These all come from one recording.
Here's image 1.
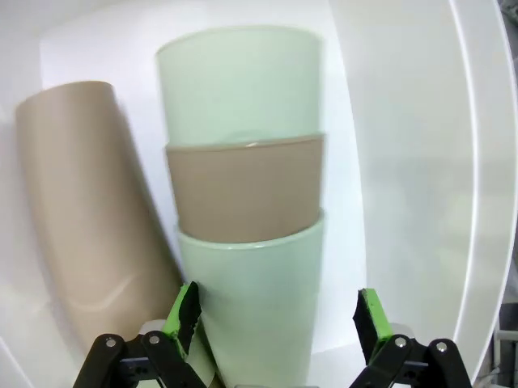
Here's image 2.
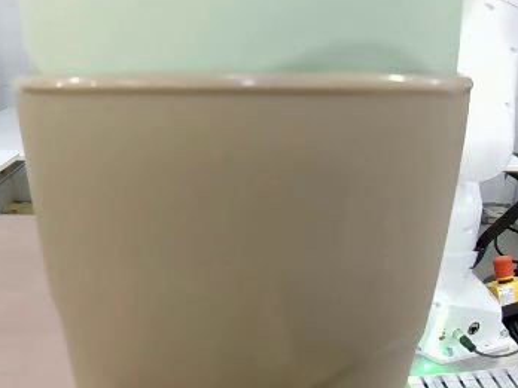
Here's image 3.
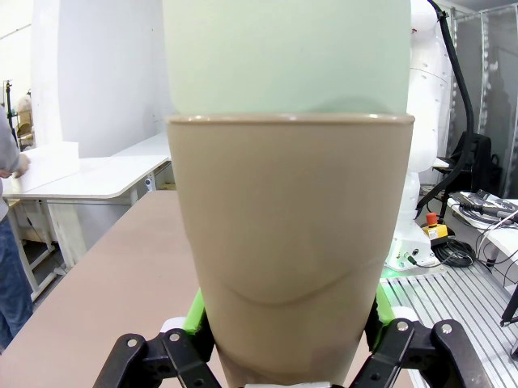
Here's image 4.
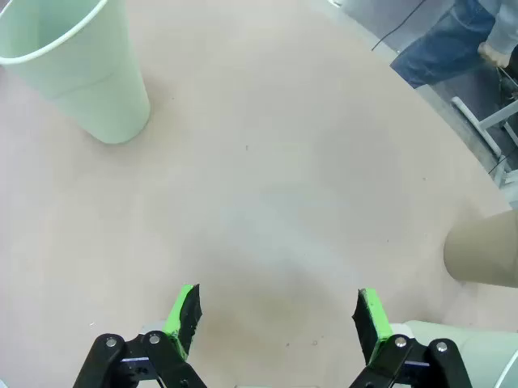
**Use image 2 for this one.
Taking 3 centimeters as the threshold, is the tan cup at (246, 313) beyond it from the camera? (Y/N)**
Y

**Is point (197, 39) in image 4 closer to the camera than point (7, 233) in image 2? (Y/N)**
Y

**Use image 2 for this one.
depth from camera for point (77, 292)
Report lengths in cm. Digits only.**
7.9

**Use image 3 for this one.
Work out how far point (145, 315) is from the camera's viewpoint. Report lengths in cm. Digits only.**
42.0

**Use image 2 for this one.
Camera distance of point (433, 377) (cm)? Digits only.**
74.1

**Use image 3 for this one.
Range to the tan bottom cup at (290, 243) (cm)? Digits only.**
7.4

